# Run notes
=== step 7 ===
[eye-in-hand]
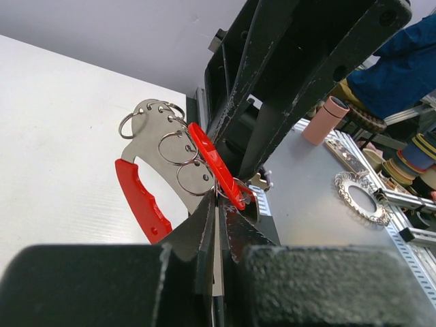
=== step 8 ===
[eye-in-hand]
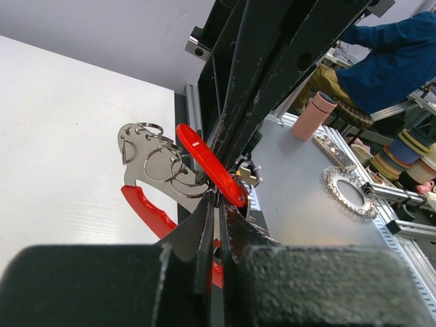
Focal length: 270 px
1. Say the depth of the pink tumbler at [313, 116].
74.8 centimetres
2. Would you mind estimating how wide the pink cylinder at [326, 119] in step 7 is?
6.3 centimetres
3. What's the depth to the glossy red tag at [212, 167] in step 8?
13.5 centimetres
